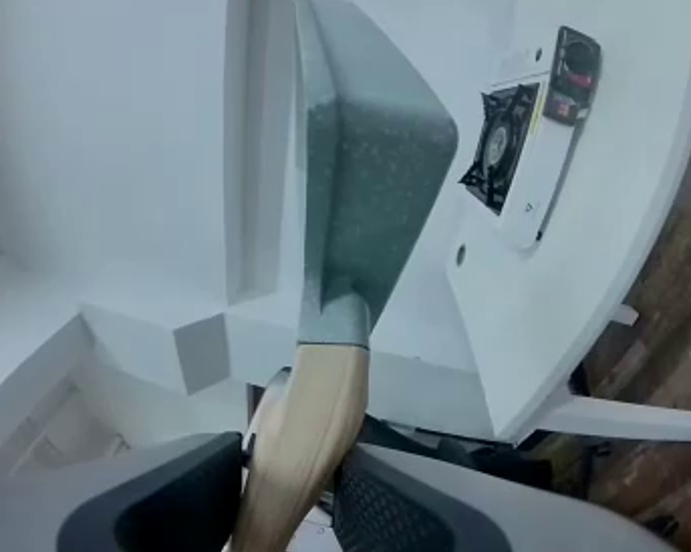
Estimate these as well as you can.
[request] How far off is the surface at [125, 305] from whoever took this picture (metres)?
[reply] 0.984 metres
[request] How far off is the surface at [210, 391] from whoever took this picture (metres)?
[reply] 1.491 metres
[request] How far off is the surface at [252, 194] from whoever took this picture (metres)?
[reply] 1.025 metres
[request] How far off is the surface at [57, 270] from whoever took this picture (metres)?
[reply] 1.128 metres
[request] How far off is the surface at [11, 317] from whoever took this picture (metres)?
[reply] 0.858 metres
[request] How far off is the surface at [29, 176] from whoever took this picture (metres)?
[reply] 0.874 metres
